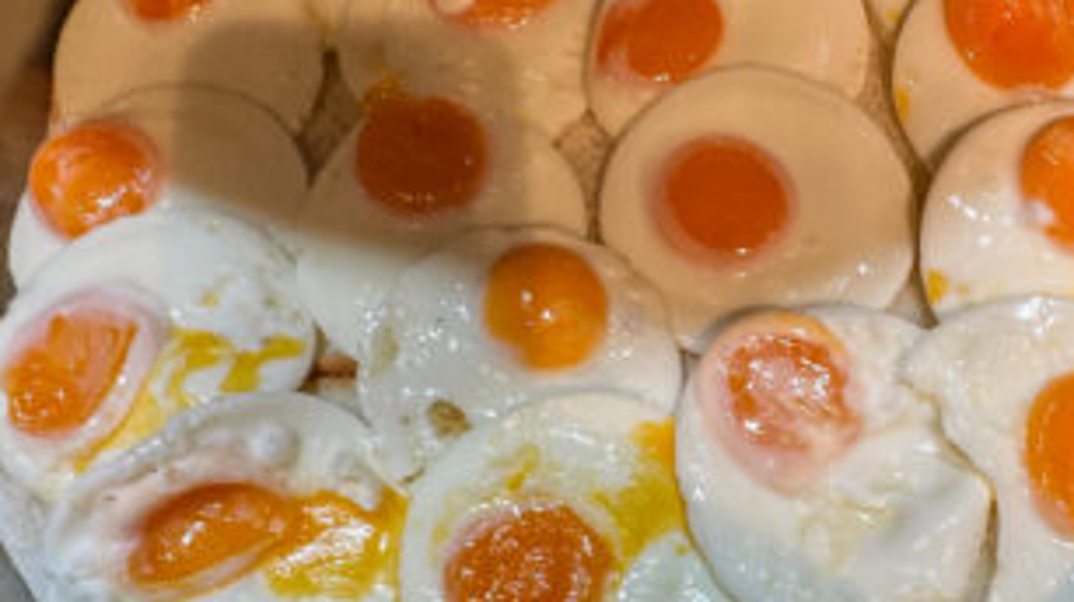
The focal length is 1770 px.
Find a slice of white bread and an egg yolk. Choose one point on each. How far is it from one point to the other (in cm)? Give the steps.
Slice of white bread: pixel (26, 512), depth: about 36.9 cm
Egg yolk: pixel (264, 540), depth: about 37.2 cm
Difference in the image plane: about 4.9 cm
Depth difference = 37.2 - 36.9 = 0.3 cm
Straight-line distance = sqrt(difference in the image plane^2 + depth difference^2) = sqrt(4.9^2 + 0.3^2) = 4.9 cm
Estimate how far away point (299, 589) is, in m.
0.371
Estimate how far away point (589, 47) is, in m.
0.426
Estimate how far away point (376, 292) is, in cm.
39.6
